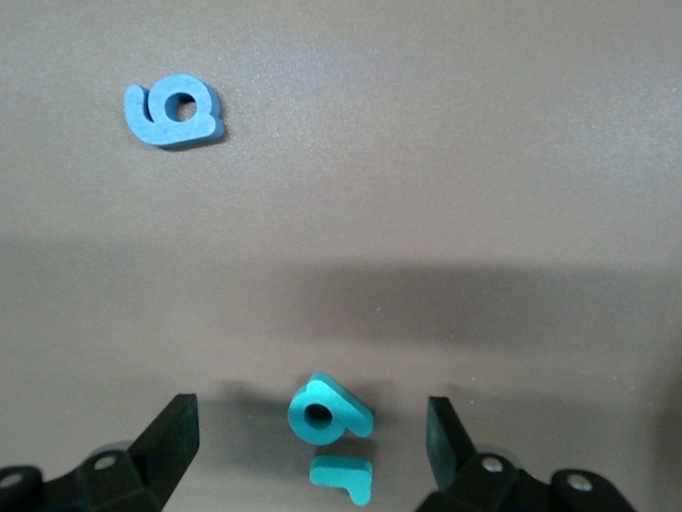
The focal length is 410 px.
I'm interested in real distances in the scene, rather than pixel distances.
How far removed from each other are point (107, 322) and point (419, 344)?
129 mm

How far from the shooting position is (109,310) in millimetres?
170

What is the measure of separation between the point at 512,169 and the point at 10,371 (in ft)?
0.733

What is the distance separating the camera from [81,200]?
0.164m

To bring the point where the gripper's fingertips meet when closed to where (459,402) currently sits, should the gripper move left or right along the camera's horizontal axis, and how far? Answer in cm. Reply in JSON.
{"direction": "right", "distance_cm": 5.9}

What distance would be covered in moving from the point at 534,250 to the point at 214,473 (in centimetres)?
16.3

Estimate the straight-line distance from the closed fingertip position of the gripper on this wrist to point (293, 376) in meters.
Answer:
0.016

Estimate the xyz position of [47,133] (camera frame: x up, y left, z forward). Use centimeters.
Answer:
(4.9, 11.7, 16.1)

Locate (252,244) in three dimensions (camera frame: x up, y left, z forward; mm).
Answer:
(5, 36, 164)

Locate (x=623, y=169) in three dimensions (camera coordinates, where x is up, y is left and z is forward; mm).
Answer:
(33, -106, 154)

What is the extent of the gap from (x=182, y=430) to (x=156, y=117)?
11.1 centimetres

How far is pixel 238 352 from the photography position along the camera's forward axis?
0.170 metres

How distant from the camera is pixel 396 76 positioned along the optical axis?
15.3 centimetres

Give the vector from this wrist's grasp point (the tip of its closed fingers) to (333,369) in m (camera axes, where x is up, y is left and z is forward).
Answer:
(0.014, -0.006, 0.005)

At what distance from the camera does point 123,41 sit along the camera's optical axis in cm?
15.6

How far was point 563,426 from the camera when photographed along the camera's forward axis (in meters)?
0.168

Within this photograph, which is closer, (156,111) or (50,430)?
(156,111)

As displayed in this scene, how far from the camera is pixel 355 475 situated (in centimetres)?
16.6

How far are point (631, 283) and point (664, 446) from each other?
0.230ft

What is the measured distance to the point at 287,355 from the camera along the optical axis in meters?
0.169

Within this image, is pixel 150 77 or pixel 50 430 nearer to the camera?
pixel 150 77

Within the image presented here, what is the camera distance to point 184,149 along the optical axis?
160mm

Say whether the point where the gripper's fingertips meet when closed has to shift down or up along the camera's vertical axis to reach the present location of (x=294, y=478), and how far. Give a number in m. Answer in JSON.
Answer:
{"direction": "down", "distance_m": 0.035}

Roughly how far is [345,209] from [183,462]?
0.105 meters
